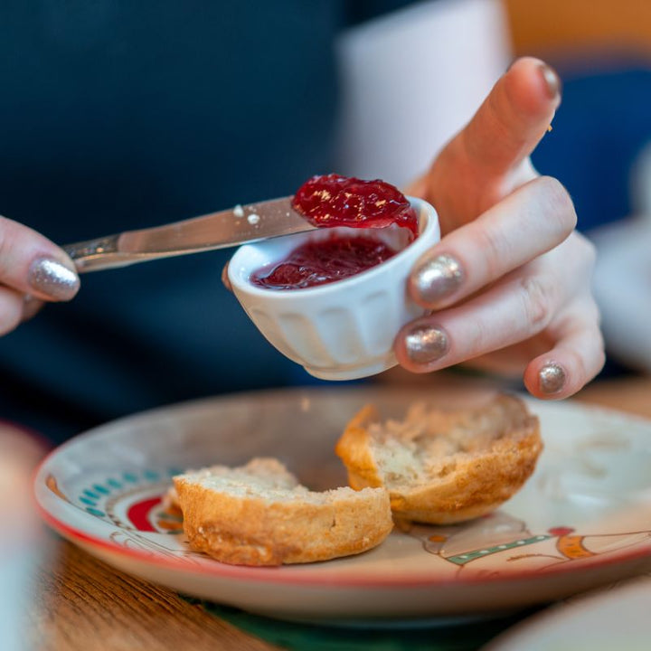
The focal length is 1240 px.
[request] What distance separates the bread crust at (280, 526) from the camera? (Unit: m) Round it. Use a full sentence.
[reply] The bread crust at (280, 526) is at a depth of 0.39m.
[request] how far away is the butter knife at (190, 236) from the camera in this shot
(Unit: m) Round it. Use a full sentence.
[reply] Relative to the camera, the butter knife at (190, 236) sits at a depth of 0.42m.
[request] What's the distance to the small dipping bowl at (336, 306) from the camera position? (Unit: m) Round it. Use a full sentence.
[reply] The camera depth at the small dipping bowl at (336, 306) is 0.38m.
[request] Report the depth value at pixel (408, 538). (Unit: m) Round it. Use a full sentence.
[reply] Relative to the camera, pixel (408, 538) sits at a depth of 0.42m.
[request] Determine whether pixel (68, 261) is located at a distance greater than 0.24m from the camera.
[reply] Yes
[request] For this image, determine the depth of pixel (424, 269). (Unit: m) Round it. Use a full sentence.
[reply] The distance between the lens and pixel (424, 269) is 0.38m.
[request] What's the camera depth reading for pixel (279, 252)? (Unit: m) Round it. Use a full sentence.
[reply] The distance from the camera to pixel (279, 252) is 0.43m.
